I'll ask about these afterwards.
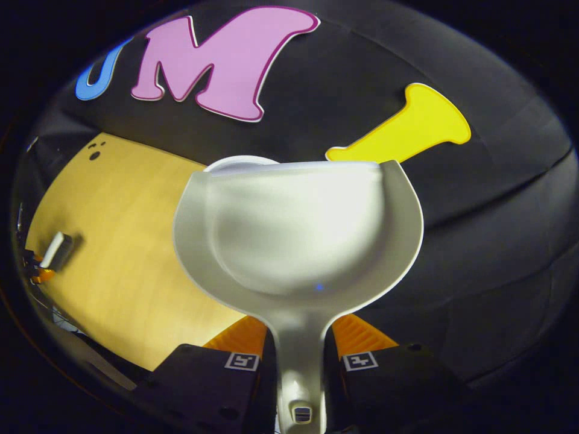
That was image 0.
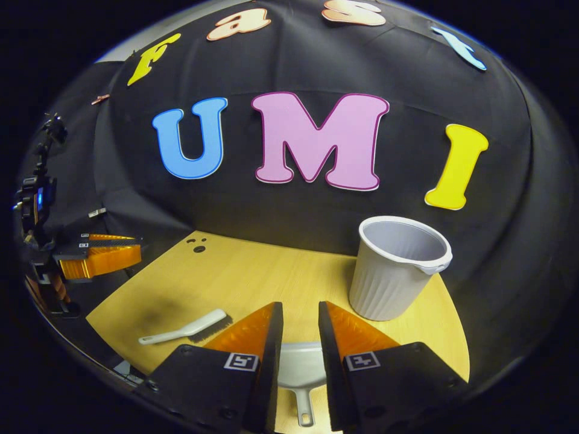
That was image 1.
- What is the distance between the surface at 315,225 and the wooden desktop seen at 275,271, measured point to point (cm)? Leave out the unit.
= 19.5
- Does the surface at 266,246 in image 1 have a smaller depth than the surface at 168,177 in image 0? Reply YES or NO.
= NO.
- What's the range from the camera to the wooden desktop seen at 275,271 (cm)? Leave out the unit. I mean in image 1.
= 53.4
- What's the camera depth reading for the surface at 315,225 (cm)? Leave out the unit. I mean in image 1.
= 57.5
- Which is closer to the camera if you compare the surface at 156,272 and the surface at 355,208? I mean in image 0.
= surface at 355,208
